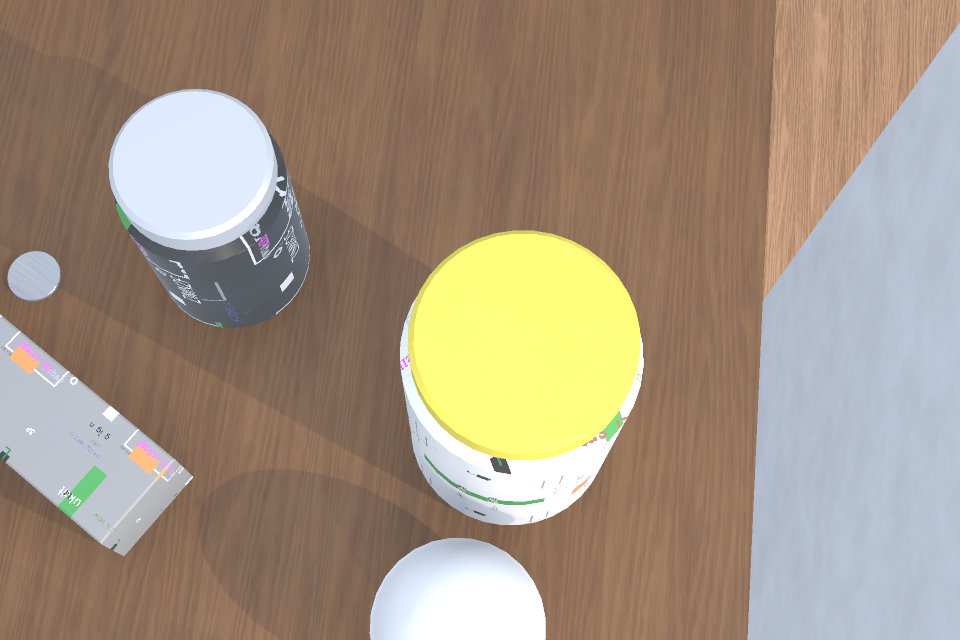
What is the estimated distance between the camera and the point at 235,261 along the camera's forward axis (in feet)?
1.616

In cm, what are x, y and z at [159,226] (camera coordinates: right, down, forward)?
(-11.4, -3.3, 46.9)

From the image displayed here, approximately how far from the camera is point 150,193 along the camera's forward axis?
1.550 ft

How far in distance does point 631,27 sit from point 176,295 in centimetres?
24.5

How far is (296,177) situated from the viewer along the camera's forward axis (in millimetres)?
591

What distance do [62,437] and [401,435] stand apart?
0.137m

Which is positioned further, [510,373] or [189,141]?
[189,141]

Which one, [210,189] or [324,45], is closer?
[210,189]

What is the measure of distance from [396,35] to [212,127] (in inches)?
6.21

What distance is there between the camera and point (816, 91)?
166.0 cm

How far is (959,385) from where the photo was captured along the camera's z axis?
0.788 metres

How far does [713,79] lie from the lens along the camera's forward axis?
609 mm

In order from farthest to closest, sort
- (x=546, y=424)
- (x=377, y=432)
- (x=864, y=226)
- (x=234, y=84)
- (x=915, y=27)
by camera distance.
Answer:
(x=915, y=27), (x=864, y=226), (x=234, y=84), (x=377, y=432), (x=546, y=424)

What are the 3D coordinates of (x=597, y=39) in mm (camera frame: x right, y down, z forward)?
(55, -131, 614)

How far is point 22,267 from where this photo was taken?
57.4 cm

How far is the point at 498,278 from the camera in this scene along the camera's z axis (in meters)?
0.433

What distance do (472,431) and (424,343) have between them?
33 mm

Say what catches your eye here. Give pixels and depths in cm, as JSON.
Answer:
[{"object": "jar", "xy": [211, 206], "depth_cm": 47.1}]
